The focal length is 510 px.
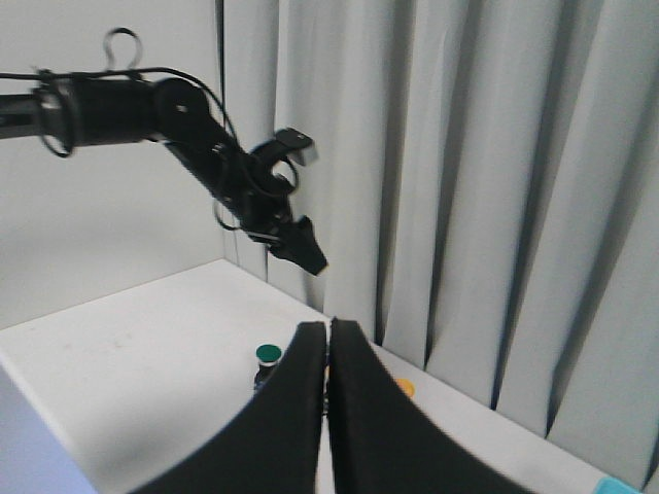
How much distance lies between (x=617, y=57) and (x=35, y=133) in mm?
553

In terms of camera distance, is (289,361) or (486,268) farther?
(486,268)

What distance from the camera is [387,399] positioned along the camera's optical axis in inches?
3.14

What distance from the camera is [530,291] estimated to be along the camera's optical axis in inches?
26.52

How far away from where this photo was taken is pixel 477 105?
671 mm

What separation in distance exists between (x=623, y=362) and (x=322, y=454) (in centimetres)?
64.1

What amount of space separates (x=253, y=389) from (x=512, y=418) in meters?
0.40

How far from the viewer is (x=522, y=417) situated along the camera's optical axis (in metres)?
0.76

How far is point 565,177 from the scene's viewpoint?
1.952 ft

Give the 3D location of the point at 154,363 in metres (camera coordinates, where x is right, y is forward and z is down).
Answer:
(-0.275, 0.818, 0.207)

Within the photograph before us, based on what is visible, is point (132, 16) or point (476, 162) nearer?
point (476, 162)

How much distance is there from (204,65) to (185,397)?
0.59m

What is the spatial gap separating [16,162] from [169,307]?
0.36 meters

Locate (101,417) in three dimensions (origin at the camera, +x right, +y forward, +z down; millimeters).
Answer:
(-310, 706, 252)

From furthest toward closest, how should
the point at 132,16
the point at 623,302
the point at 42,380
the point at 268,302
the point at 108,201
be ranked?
the point at 268,302, the point at 108,201, the point at 132,16, the point at 42,380, the point at 623,302

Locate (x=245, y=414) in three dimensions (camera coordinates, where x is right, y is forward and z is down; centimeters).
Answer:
(-1.2, 7.5, 2.7)

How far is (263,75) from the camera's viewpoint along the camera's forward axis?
2.986 ft

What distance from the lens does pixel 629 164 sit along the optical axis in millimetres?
580

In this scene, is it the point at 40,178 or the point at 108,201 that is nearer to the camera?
the point at 40,178

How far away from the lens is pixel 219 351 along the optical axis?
2.826ft

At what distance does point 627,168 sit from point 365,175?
0.36 metres

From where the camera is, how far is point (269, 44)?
0.89 meters

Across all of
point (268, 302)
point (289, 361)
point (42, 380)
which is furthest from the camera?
point (268, 302)
